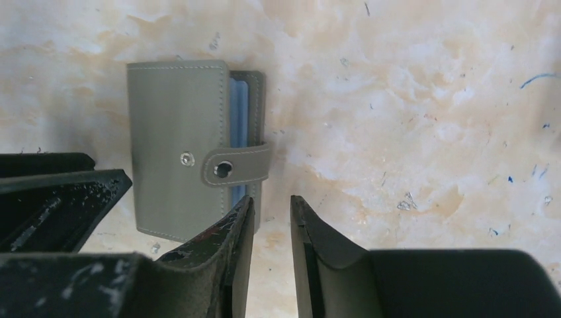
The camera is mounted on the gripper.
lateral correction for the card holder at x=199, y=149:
left
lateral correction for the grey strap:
left
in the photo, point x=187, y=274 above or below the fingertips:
below
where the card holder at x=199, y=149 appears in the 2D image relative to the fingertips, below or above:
above
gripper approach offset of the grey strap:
2.0 centimeters
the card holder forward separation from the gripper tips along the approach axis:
2.4 centimeters
